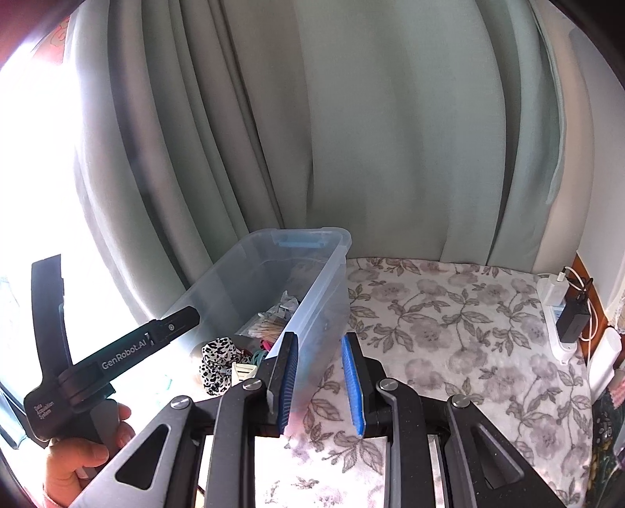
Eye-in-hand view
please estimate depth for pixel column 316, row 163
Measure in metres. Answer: About 0.421 m.
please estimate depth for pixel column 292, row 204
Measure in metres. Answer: About 0.512 m.
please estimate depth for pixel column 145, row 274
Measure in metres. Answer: About 0.263 m.
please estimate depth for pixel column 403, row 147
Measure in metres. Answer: About 0.339 m.
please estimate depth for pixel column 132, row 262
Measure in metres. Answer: About 0.245 m.
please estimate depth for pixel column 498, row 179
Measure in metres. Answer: About 0.283 m.
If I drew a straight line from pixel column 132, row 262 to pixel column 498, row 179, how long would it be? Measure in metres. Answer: Close to 0.554 m.
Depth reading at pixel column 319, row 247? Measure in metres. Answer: Around 0.389 m.
